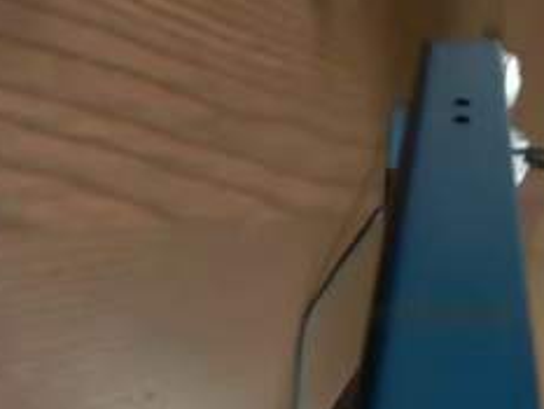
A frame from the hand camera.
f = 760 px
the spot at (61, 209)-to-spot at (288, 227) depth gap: 14.0cm.
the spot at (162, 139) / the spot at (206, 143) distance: 2.8cm.
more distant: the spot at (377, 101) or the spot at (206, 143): The spot at (377, 101).
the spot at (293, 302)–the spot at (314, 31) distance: 17.1cm.
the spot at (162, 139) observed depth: 32.6cm.
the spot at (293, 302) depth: 47.4cm.
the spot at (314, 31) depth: 38.7cm.
